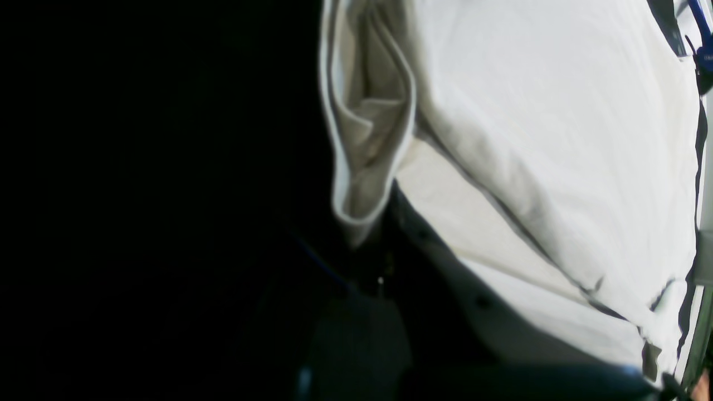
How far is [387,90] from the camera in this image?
0.433ft
